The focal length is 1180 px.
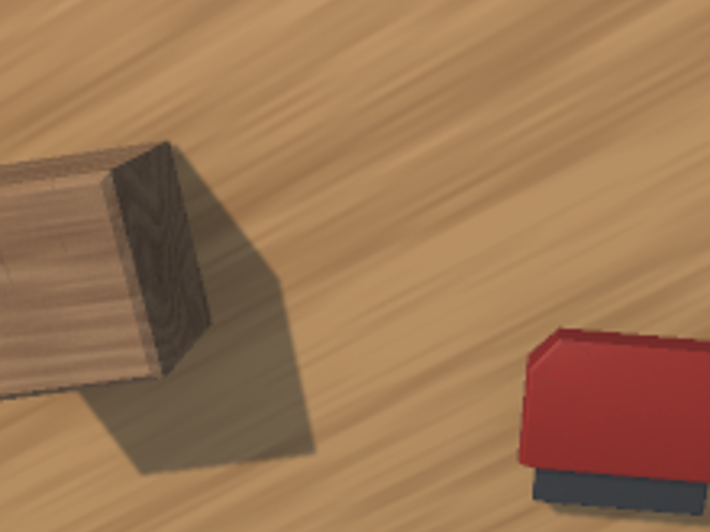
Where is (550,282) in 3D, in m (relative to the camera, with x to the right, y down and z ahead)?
(0.037, 0.003, 0.224)

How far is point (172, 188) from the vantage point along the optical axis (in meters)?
0.223

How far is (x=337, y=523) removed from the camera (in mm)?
243

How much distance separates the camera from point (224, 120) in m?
0.225

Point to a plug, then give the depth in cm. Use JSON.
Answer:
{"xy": [627, 420], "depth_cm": 21.8}

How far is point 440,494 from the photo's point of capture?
0.238 m

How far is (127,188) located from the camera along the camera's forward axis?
0.201 metres

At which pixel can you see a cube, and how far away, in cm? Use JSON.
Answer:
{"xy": [59, 272], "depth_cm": 19.9}

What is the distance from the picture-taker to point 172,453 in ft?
0.799

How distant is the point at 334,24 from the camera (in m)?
0.218

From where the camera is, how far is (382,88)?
219 millimetres
